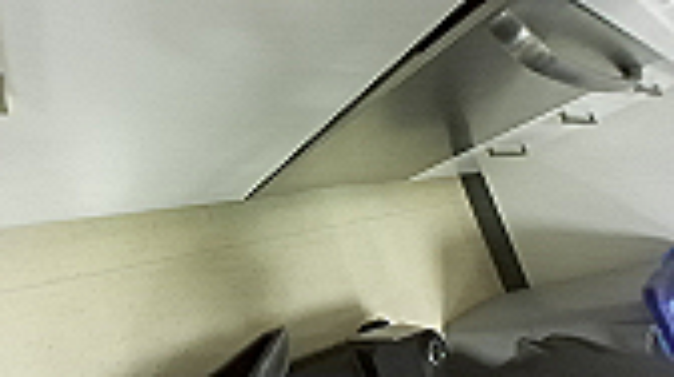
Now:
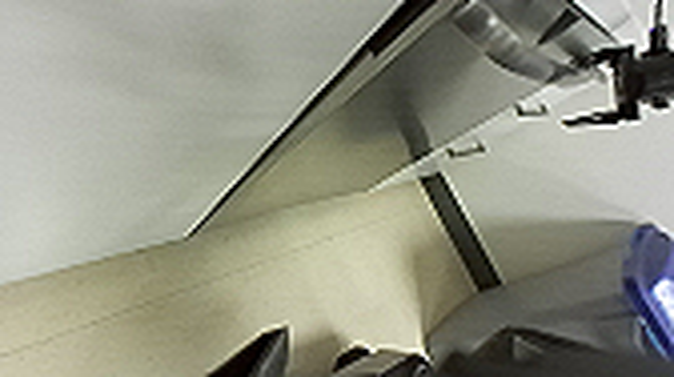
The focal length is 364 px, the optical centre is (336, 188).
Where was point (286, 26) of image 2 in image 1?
[356, 26]
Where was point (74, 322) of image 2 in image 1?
[148, 256]
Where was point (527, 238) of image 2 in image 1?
[561, 246]
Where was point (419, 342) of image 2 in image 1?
[438, 327]
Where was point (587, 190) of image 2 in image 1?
[629, 204]
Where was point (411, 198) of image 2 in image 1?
[448, 193]
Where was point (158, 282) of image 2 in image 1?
[215, 235]
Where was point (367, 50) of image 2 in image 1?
[416, 50]
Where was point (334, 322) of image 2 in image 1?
[361, 296]
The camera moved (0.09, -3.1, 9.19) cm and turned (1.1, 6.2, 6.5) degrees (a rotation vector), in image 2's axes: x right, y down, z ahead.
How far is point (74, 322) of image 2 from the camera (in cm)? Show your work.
In image 1: (148, 256)
Lens distortion: small
Without the rotation = (148, 256) rotated by (-1.1, -6.2, -6.5) degrees = (104, 293)
Parallax in x = 104 - 74 = 30 px
Pixels from centre = 104 - 336 = -232 px
Depth = (focal length × move right - pixels from centre × move ahead) / parallax = (364 × 0.09 - (-232) × 9.19) / 30 = (32.76 - (-2132.08)) / 30 = 2164.84 / 30 = 72.2 cm
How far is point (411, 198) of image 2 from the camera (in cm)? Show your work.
In image 1: (448, 193)
Lens distortion: small
Without the rotation = (448, 193) rotated by (-1.1, -6.2, -6.5) degrees = (406, 190)
Parallax in y = 190 - 198 = -8 px, too small to triangulate
Depth ≈ 155.9 cm
